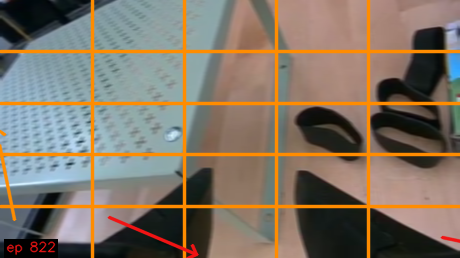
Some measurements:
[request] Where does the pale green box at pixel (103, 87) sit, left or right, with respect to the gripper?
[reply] Hmm, left.
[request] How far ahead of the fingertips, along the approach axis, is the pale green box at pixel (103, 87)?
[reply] 135 millimeters from the fingertips.
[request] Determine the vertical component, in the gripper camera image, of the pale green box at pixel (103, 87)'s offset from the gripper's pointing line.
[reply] Estimate: 4 millimeters up.
